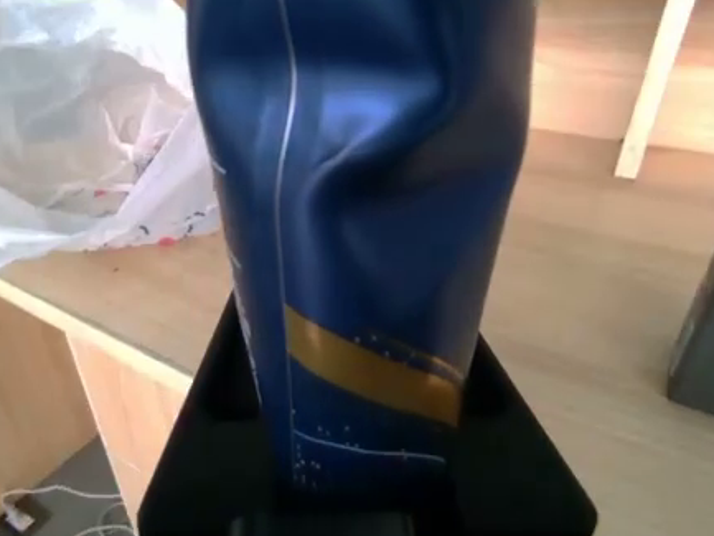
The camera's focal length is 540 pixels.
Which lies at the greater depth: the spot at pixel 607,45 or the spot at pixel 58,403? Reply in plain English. The spot at pixel 58,403 is more distant.
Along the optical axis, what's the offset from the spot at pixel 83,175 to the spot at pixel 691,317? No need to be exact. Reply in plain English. Around -25 cm, I think.
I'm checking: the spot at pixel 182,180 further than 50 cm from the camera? no
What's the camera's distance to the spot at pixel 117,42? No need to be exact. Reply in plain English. About 50 cm.
